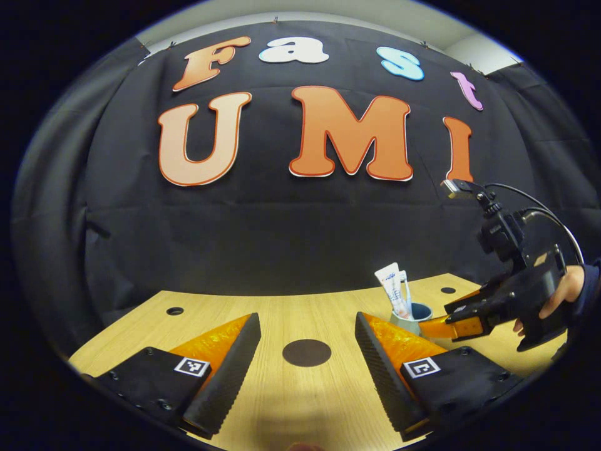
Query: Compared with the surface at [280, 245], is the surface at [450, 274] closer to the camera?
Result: no
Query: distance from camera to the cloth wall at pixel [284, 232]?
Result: 22.1 inches
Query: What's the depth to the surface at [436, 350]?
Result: 2.7 inches
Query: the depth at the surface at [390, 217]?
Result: 23.3 inches
